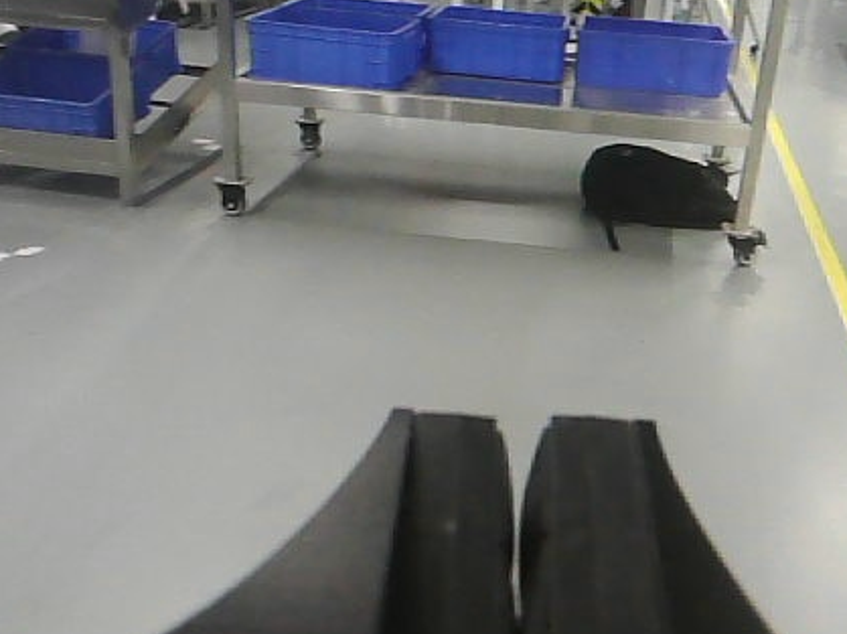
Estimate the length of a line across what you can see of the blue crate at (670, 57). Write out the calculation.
Actual size ≈ 43.2 cm
Edges: (581, 50), (730, 62)
Size in the image = √((730 − 581)² + (62 − 50)²) = 149 px
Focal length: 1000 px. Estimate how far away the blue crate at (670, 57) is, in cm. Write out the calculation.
Depth = focal length × actual size ÷ size in the image = 1000 × 43.2 ÷ 149 = 289.9 cm
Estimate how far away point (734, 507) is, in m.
1.689
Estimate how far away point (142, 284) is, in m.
2.395
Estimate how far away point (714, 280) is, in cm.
260.0
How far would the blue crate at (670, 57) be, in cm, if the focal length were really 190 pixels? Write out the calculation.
Depth = focal length × actual size ÷ size in the image = 190 × 43.2 ÷ 149 = 55.1 cm
